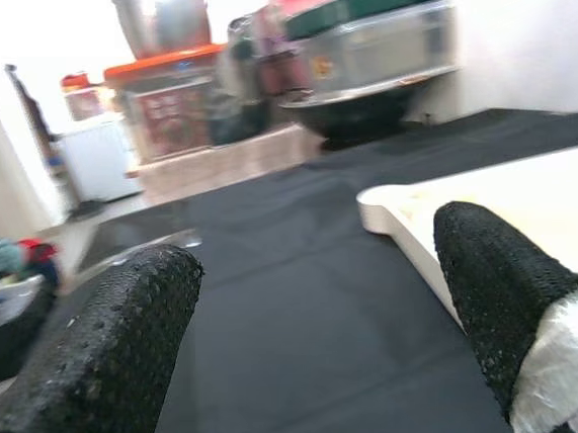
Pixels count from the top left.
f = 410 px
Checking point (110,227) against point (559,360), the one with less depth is point (559,360).
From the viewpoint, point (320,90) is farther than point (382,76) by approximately 6 in.
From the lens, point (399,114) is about 37 in away.
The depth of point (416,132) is 31 in.
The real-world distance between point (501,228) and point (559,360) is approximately 1 in.
